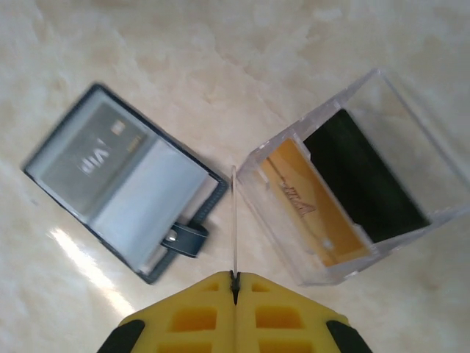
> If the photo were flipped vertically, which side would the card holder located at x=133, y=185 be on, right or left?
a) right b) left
b) left
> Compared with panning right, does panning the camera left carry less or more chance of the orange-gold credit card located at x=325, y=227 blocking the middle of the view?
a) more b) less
b) less
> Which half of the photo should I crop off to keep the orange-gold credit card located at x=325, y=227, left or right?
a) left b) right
a) left
